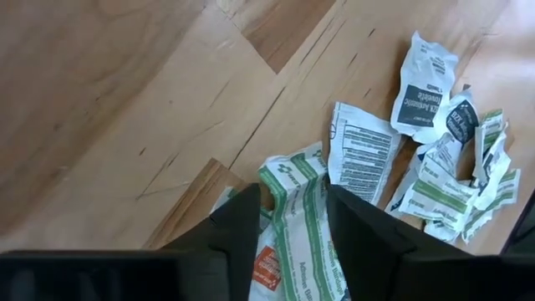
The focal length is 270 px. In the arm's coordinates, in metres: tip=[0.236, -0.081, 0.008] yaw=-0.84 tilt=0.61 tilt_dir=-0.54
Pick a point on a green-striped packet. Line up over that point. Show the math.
Green-striped packet: at (302, 226)
Spot straight below the gripper: (288, 196)
Gap right in the picture ≈ 0.010 m
Gap up in the picture ≈ -0.017 m
Picture right, in the arm's axes = (cos(yaw), sin(yaw)) = (cos(-0.84), sin(-0.84)) = (0.667, -0.745)
Picture up, in the arm's axes = (-sin(yaw), cos(yaw)) = (0.745, 0.667)
Move = gap right × picture right + gap up × picture up = 0.010 × (0.667, -0.745) + (-0.017) × (0.745, 0.667) = (-0.006, -0.019) m
New position = tip + move = (0.236, -0.081) + (-0.006, -0.019) = (0.230, -0.100) m
Length of the move = √((-0.006)² + (-0.019)²) = 0.01992 m
Lined up before moving (within 0.02 m)? 0.01992 < 0.02, so yes
